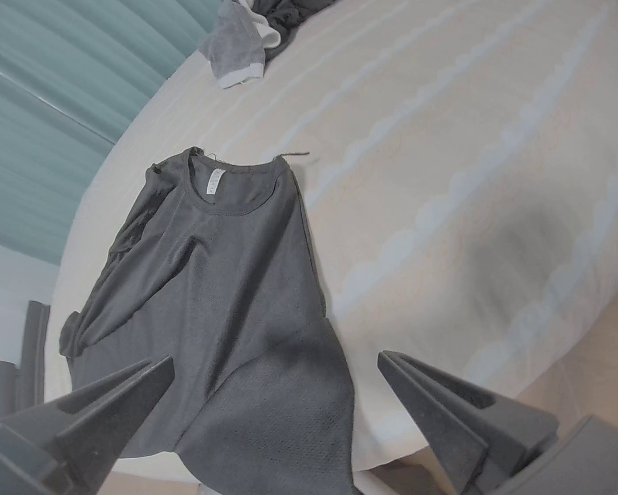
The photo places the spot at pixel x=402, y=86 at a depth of 17 cm.
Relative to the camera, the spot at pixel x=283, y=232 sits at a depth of 17 cm.
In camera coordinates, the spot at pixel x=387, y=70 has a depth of 18 cm.
